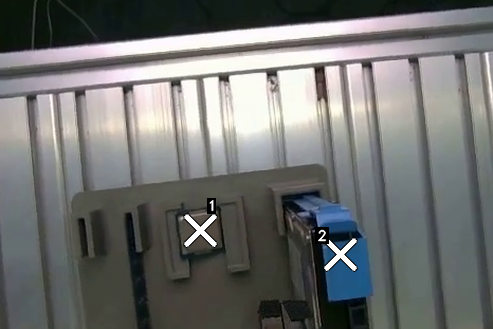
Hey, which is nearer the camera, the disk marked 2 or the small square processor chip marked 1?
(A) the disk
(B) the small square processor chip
A
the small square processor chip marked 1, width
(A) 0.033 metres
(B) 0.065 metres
A
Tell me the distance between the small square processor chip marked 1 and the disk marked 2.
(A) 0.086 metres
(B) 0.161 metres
B
